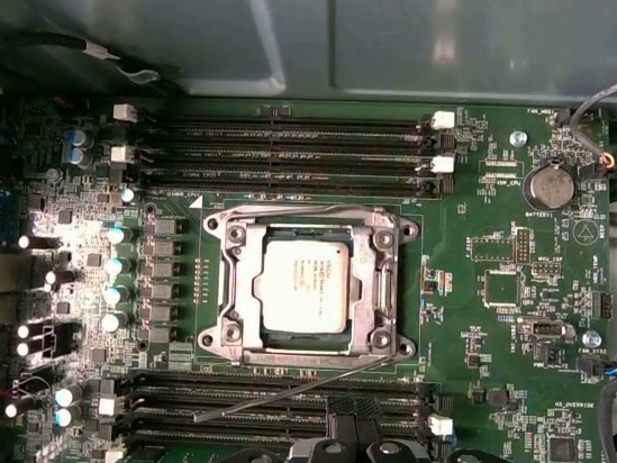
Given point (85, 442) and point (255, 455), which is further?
point (85, 442)

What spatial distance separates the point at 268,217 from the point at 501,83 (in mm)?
123

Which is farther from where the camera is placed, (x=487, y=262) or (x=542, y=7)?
(x=487, y=262)

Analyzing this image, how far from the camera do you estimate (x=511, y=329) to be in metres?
0.207

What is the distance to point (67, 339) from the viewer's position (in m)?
0.217

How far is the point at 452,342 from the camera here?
0.208m

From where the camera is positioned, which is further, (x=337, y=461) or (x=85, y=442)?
(x=85, y=442)

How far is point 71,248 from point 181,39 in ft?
0.385

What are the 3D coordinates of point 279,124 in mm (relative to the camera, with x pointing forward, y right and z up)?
(215, -14, 52)

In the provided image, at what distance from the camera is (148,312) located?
8.52 inches

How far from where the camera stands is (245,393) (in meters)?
0.210

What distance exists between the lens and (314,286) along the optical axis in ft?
0.674

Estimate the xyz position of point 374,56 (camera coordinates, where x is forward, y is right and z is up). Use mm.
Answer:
(174, 26, 69)

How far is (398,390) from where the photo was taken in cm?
20.3

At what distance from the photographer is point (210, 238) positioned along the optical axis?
0.218 m

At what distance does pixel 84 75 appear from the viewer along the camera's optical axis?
20.4 cm

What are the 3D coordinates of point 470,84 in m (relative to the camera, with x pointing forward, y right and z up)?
(0.196, 0.073, 0.066)

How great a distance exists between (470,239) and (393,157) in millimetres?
54

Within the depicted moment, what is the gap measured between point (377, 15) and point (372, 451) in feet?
0.423

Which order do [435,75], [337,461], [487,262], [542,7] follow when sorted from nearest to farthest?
[337,461], [542,7], [435,75], [487,262]

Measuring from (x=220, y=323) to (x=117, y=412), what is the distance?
0.059 m

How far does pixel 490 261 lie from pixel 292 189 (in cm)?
10.0

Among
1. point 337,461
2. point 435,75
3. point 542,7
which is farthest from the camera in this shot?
point 435,75
